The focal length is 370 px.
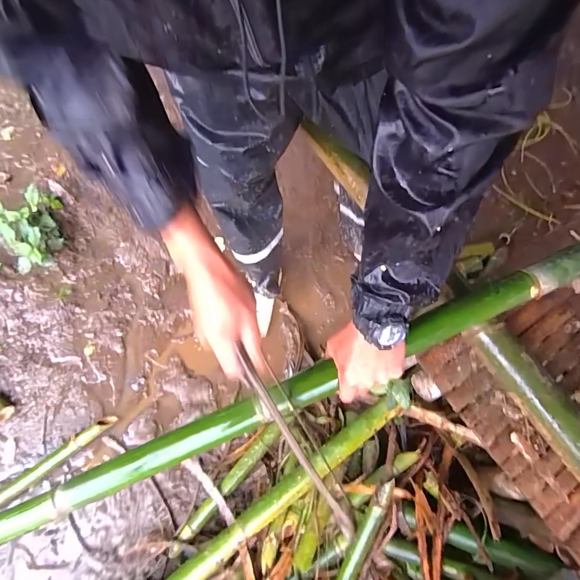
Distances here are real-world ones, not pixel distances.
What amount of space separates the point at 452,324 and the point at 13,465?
119.3cm

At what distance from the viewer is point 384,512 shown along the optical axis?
0.821 metres

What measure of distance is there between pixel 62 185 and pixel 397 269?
126.9cm

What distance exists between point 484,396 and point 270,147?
1.813 ft

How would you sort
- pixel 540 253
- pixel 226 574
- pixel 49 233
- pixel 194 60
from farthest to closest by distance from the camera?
pixel 540 253 → pixel 49 233 → pixel 226 574 → pixel 194 60

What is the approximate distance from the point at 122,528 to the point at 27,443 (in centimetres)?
35.9

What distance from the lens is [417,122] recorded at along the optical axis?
29.2 cm

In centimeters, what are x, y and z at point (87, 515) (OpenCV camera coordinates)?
(-53.1, 59.3, 95.9)

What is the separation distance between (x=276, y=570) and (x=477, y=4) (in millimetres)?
1023

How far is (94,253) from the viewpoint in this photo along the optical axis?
1.234 meters

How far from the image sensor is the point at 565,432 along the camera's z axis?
19.41 inches

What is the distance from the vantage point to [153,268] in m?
1.236

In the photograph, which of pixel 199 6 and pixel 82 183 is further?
pixel 82 183

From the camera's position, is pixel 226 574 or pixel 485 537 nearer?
pixel 485 537

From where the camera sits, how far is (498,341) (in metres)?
0.546

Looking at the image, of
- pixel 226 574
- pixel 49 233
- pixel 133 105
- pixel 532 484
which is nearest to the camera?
pixel 133 105

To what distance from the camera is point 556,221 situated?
4.481 feet

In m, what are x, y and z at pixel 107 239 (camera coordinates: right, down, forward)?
(-0.612, -0.167, 1.252)

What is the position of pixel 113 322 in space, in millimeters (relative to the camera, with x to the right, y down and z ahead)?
(-554, 103, 1167)

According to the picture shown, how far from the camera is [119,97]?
348mm

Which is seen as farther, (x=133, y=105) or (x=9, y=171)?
(x=9, y=171)

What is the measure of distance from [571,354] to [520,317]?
0.338 feet

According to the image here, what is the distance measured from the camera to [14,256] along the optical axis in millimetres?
1173
